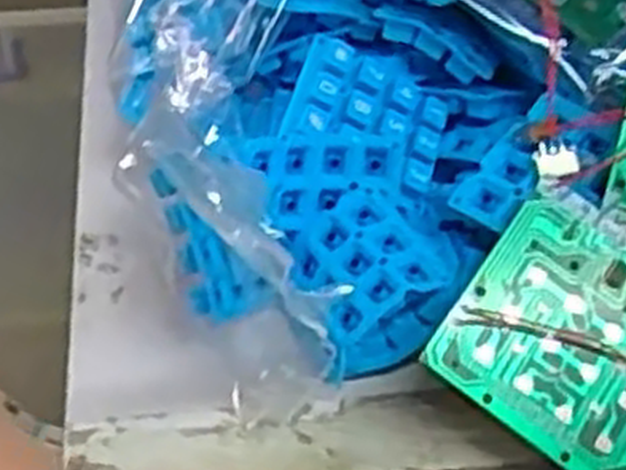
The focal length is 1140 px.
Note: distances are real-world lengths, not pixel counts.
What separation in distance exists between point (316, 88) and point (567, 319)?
12.0 centimetres

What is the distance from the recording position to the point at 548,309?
1.137 feet

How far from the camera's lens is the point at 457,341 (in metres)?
0.339

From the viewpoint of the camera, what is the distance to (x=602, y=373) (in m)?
0.344

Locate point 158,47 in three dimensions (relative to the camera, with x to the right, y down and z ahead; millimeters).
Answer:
(-59, -71, 430)

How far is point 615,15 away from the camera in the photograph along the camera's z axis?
384 mm

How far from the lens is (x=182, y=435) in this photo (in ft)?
1.196

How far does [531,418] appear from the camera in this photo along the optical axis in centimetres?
33.8

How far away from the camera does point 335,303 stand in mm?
360

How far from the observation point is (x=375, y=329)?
0.368 meters

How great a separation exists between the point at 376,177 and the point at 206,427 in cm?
10.2

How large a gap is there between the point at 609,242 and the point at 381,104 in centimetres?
9.9

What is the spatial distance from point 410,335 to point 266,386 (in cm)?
5.0

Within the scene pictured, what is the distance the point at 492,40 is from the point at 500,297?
118mm

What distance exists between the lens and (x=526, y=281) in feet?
1.141

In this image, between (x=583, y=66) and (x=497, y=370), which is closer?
(x=497, y=370)

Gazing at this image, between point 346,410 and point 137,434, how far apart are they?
67 millimetres

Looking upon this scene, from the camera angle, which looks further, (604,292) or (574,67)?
(574,67)

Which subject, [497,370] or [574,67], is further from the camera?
[574,67]

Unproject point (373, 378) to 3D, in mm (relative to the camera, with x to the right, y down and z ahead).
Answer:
(20, 47, 376)

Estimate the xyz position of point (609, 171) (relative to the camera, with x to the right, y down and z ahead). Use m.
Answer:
(0.095, -0.020, 0.364)
